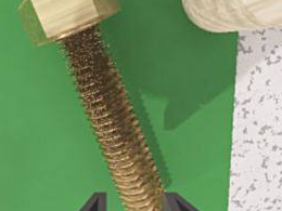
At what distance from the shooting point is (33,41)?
107mm

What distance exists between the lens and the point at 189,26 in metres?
0.133

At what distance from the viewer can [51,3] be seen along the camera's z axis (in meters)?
0.094

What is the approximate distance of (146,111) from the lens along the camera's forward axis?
13.8cm

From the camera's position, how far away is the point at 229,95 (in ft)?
0.465

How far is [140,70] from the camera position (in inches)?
5.26

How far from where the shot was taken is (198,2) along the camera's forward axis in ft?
0.372
